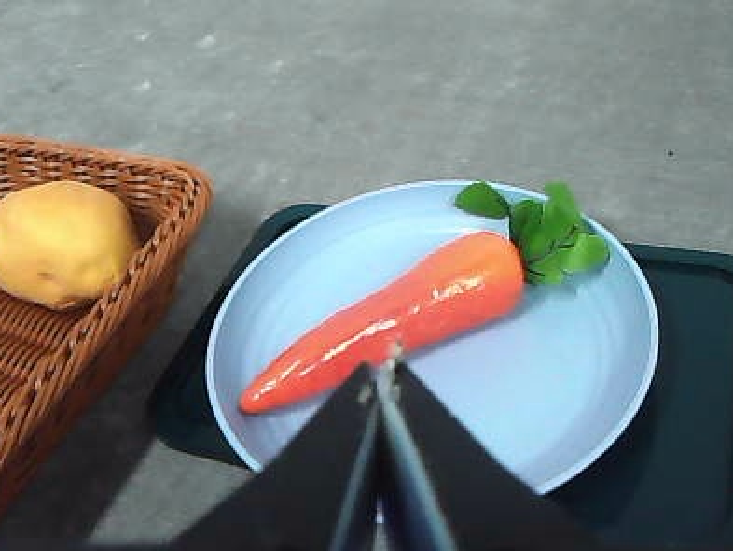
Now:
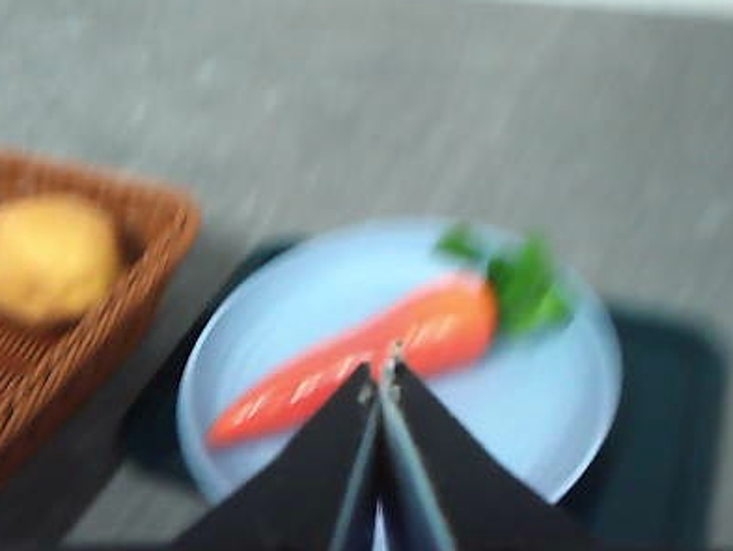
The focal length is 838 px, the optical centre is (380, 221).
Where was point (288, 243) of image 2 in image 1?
[304, 211]
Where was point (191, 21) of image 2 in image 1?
out of view
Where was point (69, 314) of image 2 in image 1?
[86, 295]
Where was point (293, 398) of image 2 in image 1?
[321, 365]
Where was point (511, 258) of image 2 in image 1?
[536, 210]
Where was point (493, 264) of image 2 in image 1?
[517, 217]
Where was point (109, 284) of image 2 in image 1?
[123, 263]
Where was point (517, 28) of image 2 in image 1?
out of view
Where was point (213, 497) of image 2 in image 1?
[247, 471]
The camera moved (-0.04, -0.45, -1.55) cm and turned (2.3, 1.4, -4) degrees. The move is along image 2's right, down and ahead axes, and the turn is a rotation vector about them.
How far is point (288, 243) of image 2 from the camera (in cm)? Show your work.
Same point in image 1: (304, 211)
Lens distortion: small
With the camera's turn undone = (304, 211) rotated by (-2.3, -1.4, 4) degrees = (283, 239)
Shift in x = 283 − 288 = -5 px, too small to triangulate
Depth by eye ≈ 49.8 cm
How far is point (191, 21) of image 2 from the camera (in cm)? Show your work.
Same point in image 1: out of view, so can't triangulate
Depth by eye ≈ 76.3 cm
